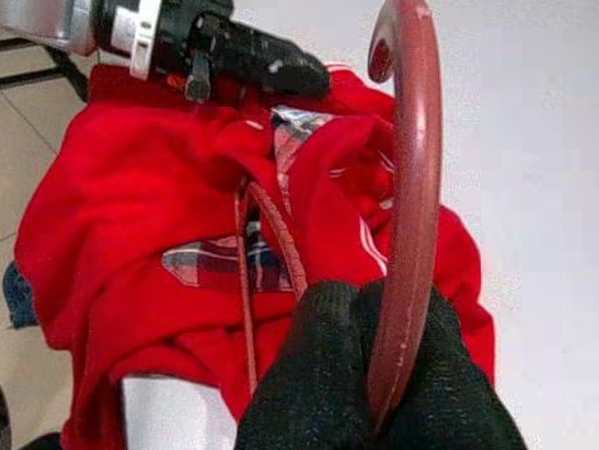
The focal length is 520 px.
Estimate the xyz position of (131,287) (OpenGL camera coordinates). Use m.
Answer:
(-0.085, -0.032, -0.261)

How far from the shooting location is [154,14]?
0.987ft

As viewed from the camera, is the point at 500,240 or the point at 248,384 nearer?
the point at 248,384

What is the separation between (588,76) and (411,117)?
58.3 cm

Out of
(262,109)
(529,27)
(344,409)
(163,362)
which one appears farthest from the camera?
(529,27)

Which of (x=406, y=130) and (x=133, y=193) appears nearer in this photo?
(x=406, y=130)

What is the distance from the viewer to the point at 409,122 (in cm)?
6.1

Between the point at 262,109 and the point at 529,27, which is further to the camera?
the point at 529,27

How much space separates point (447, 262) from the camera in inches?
12.45

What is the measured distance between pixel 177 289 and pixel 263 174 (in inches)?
3.09

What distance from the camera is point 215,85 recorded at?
32.7 cm

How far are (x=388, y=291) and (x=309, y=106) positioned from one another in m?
0.306

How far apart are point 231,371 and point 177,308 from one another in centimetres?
4.2

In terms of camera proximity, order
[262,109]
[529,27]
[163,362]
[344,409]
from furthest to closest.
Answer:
[529,27], [262,109], [163,362], [344,409]

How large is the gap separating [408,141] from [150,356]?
0.208 meters

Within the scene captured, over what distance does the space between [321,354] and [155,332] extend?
0.640ft

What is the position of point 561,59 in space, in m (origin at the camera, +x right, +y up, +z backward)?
(0.289, 0.182, -0.553)

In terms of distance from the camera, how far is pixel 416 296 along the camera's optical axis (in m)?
0.059

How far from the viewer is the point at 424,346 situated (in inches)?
2.65

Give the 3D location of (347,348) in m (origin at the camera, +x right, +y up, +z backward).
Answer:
(0.006, -0.016, -0.066)

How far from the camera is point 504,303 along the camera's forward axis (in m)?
0.311

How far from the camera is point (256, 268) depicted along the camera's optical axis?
0.907ft

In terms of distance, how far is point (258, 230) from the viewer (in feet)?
0.948
